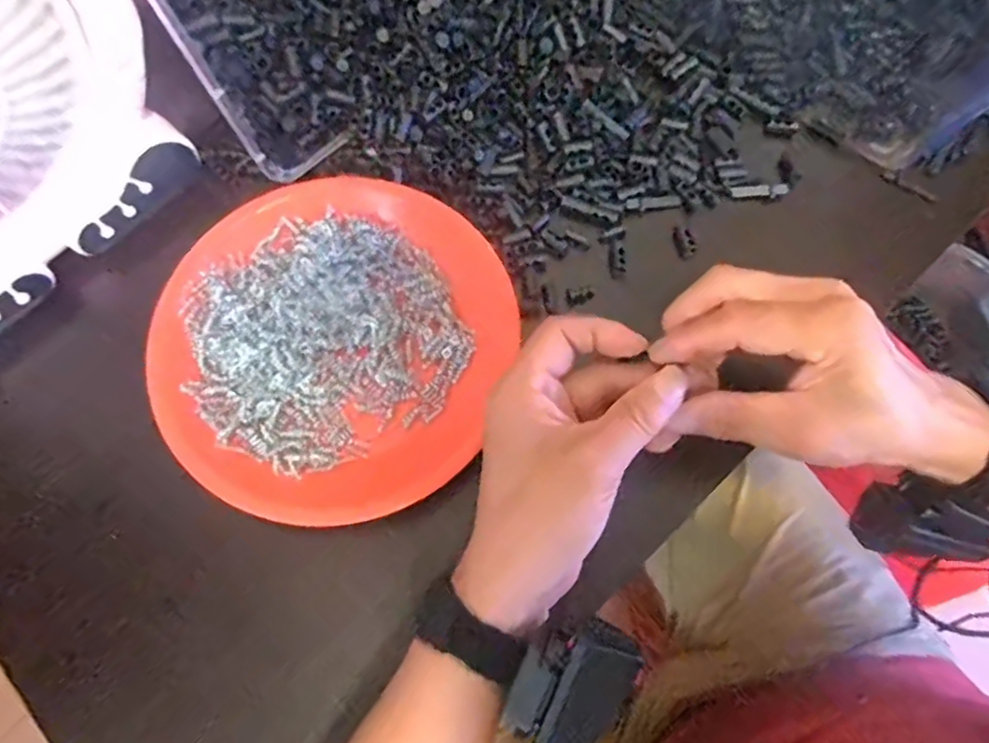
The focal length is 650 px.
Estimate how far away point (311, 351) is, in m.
0.352
